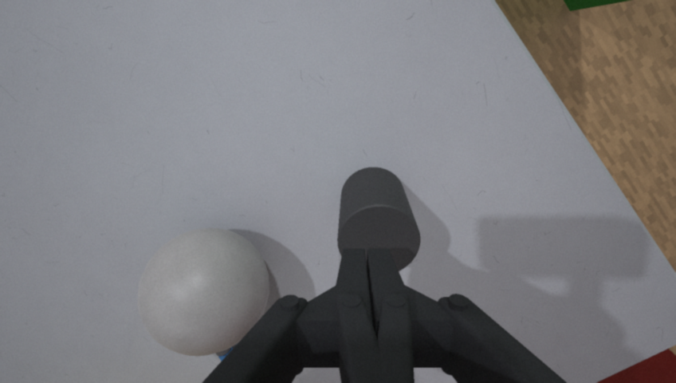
[request] On which side, left or right, of the fingers is the surface at (253,105)?
A. right B. left
[reply] B.
[request] In the direction the fingers point, how far is the surface at (565,211) ahead of the jaws?
A. 0.06 m B. 0.08 m
[reply] A.
[request] What lateral offset do the fingertips have to make up to be aligned with the surface at (565,211)?
A. right by 0.10 m B. left by 0.10 m
[reply] A.
[request] In this picture, how far from the camera is the cylinder at (377,215)?
A. 0.12 m B. 0.09 m C. 0.18 m D. 0.06 m
[reply] A.
[request] How far does the hand need to go straight ahead to be even with the surface at (72,233)?
A. 0.12 m B. 0.06 m
[reply] B.
